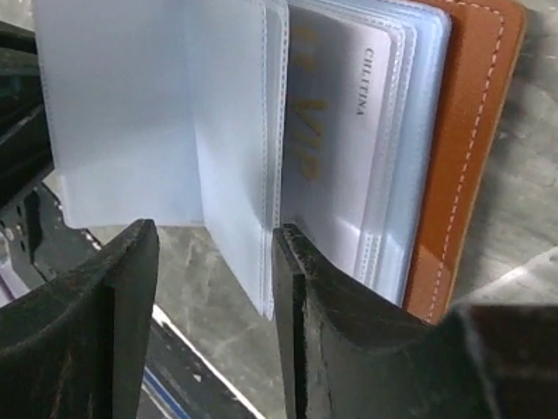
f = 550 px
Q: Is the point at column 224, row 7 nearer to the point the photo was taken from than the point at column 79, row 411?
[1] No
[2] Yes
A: 1
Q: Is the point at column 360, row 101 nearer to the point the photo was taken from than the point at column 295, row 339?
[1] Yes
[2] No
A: 2
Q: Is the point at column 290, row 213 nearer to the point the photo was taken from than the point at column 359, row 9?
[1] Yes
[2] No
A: 2
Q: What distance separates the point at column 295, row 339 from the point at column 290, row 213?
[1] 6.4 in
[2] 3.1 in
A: 2
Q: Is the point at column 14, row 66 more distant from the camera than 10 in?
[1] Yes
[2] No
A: 2
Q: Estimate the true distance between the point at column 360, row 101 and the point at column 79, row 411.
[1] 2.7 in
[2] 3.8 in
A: 2
